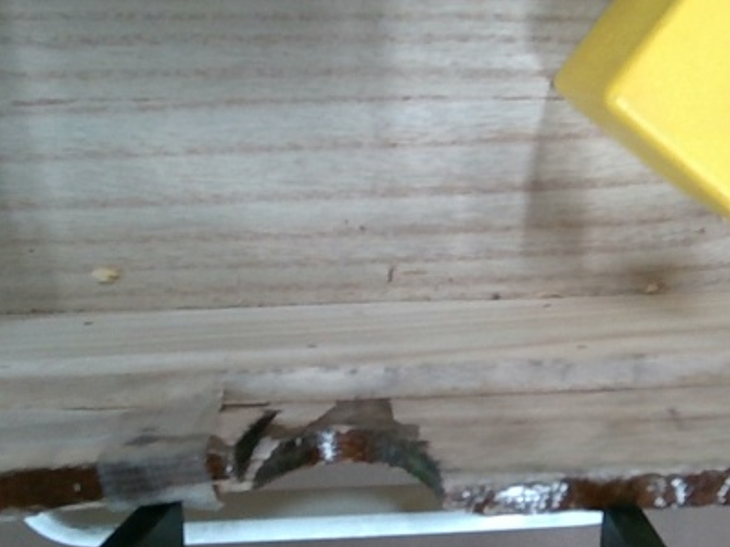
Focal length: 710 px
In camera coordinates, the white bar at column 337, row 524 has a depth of seven inches.
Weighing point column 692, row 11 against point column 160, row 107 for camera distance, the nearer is point column 692, row 11.
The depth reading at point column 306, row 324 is seven inches.
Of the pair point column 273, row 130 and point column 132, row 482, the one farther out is point column 273, row 130.
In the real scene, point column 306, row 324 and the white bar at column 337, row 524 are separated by two inches, point to point.
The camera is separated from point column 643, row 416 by six inches.
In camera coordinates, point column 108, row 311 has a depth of eight inches.
